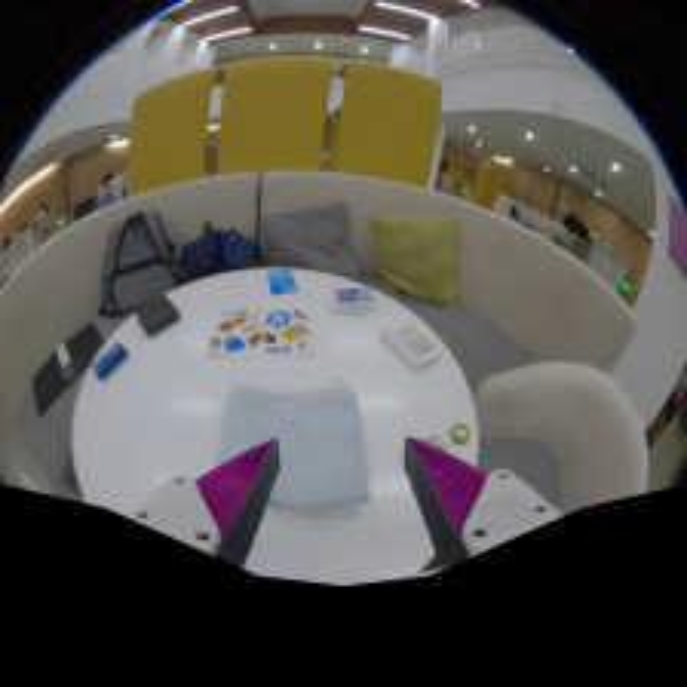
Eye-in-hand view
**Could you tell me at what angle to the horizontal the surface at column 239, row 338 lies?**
2°

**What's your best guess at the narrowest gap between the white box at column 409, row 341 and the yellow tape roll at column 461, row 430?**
13 cm

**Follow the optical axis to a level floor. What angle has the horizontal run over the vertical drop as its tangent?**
49°

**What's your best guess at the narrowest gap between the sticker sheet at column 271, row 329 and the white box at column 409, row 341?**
14 cm

